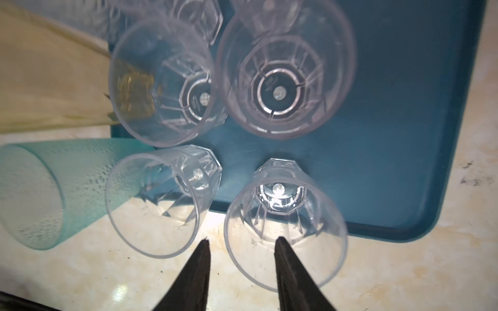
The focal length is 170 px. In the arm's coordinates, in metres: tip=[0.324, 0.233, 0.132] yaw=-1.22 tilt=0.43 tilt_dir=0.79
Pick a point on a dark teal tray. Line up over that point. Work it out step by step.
Dark teal tray: at (390, 134)
Where the gripper would land: (262, 189)
Gap right in the picture ≈ 0.133 m
Gap up in the picture ≈ 0.060 m
Picture right, in the arm's axes = (cos(yaw), sin(yaw)) = (cos(-1.22), sin(-1.22)) = (0.344, -0.939)
Picture up, in the arm's axes = (-sin(yaw), cos(yaw)) = (0.939, 0.344)
Move = gap right × picture right + gap up × picture up = 0.133 × (0.344, -0.939) + 0.060 × (0.939, 0.344) = (0.102, -0.104) m
Goal = tip + move = (0.324, 0.233) + (0.102, -0.104) = (0.426, 0.129) m
Length of the move = √(0.102² + (-0.104)²) = 0.146 m
Already lined up (within 0.02 m)? 0.146 ≥ 0.02, so no
